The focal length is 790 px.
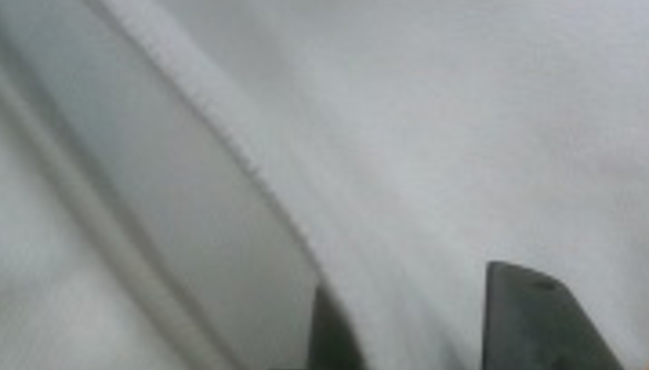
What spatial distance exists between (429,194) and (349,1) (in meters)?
0.04

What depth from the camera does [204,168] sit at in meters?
0.11

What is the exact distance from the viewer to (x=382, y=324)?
0.09m

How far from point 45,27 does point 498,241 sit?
0.239 ft

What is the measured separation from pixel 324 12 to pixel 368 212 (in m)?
0.04

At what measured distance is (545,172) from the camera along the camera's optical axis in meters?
0.12

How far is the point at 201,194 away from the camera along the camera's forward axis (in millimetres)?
109

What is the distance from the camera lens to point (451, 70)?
0.13 m

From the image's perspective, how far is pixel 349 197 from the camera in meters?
0.12

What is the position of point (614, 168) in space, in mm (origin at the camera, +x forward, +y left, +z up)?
(125, -46, 3)

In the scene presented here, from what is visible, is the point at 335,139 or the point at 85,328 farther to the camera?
the point at 335,139

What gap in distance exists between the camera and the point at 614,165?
12.5 cm

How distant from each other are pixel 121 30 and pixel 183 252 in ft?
0.11

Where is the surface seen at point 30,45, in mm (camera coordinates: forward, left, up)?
(117, 42, 20)

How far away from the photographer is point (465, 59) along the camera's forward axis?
0.434 feet

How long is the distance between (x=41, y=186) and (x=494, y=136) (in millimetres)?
68

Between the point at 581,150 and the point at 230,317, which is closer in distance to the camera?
the point at 230,317

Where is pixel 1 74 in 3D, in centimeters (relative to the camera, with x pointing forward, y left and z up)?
(11.6, 4.6, 1.5)

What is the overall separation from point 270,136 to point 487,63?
41mm

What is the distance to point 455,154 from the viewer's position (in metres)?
0.12
